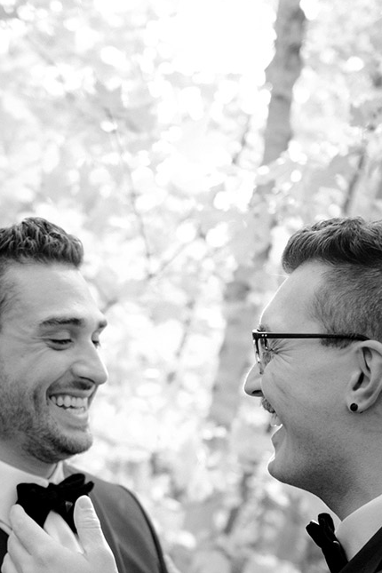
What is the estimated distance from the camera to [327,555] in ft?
6.71

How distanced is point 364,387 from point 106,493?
1.24 metres

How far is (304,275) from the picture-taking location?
213cm

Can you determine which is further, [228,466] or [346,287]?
[228,466]

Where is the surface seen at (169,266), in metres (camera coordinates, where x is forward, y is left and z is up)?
(4.94, 0.12, 0.11)

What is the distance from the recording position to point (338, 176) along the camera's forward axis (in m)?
4.77

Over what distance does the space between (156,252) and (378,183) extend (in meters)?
3.00

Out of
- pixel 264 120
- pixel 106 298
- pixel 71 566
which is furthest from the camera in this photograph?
pixel 264 120

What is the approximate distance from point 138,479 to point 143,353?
2.34 feet

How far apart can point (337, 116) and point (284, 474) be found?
3.99 metres

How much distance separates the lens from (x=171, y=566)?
298 cm

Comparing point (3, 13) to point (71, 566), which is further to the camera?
point (3, 13)

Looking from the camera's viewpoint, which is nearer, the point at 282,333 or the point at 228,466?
the point at 282,333

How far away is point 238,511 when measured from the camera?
5440 millimetres

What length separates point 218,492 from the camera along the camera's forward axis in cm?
523

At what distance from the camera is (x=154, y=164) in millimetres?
4944

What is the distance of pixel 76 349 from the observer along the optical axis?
2729mm

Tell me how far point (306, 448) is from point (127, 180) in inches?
122

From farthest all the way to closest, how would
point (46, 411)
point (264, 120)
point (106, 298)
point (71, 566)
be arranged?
point (264, 120) > point (106, 298) > point (46, 411) > point (71, 566)

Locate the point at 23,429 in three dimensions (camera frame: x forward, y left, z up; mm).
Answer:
(2596, 479, -409)

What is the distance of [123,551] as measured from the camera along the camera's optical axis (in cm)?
270

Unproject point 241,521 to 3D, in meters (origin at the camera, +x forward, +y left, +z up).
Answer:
(5.95, -0.32, -1.51)

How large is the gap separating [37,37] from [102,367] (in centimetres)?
279
